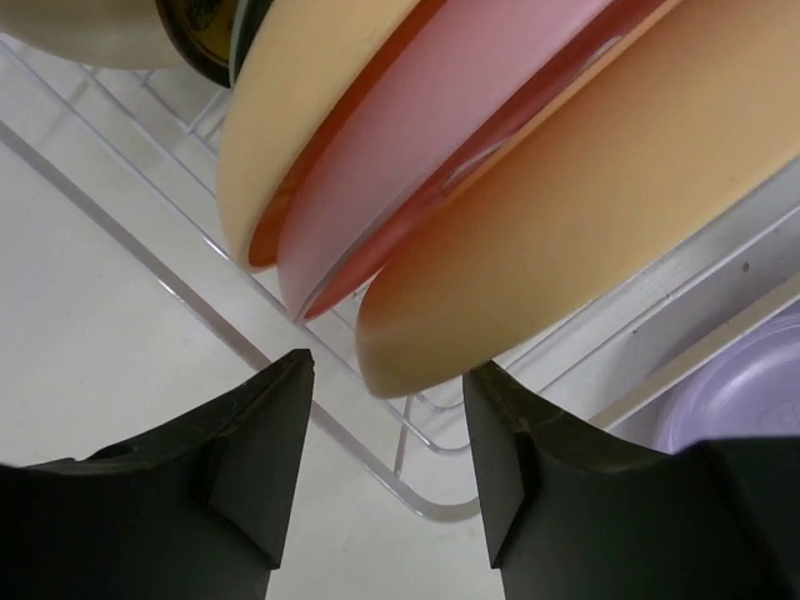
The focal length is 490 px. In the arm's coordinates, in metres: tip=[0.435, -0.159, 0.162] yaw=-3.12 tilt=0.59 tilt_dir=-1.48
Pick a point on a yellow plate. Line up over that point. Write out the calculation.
Yellow plate: at (688, 121)
Going straight down, the gripper lands at: (405, 262)
Offset right in the image ~ 0.048 m
Offset up in the image ~ 0.064 m
Image right, in the arm's axes = (cos(yaw), sin(yaw)) = (cos(-3.12), sin(-3.12)) = (-1.000, -0.022)
Image up, in the arm's axes = (-sin(yaw), cos(yaw)) = (0.022, -1.000)
Move = offset right * image right + offset up * image up = 0.048 * (-1.000, -0.022) + 0.064 * (0.022, -1.000) = (-0.047, -0.065) m
Target = tip + move = (0.435, -0.159) + (-0.047, -0.065) = (0.388, -0.224) m
Distance to move = sqrt((-0.047)**2 + (-0.065)**2) = 0.080 m
Lined up to begin with (within 0.02 m)? 0.080 >= 0.02, so no
